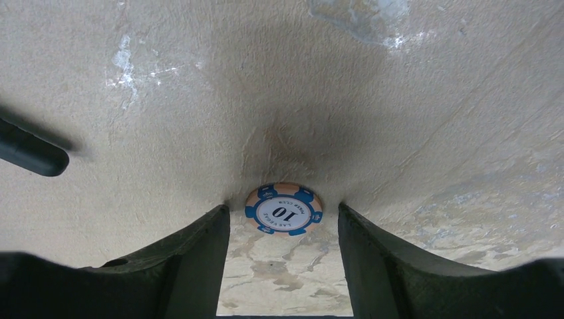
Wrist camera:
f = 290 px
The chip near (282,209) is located 0.4 centimeters from the end effector's fingertips.
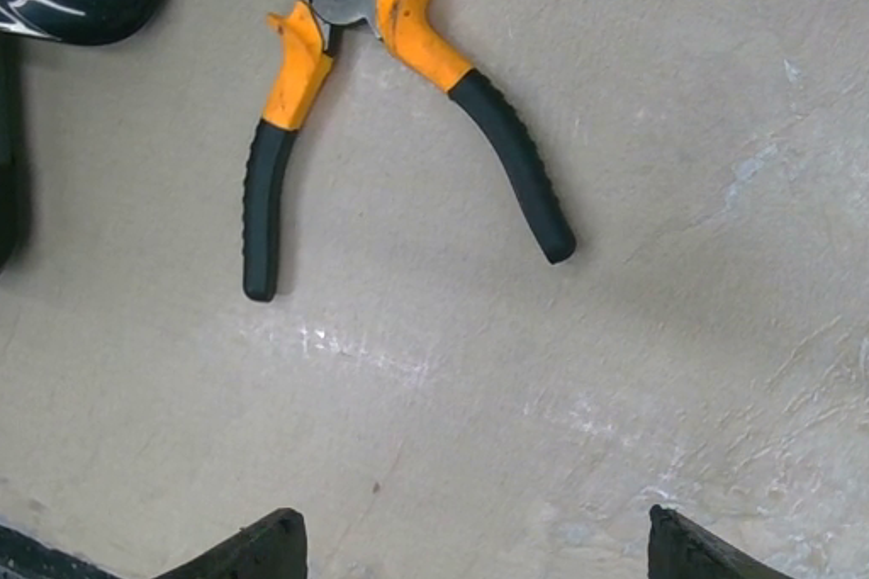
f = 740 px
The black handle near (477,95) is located 13.0 centimeters from the end effector's fingertips.
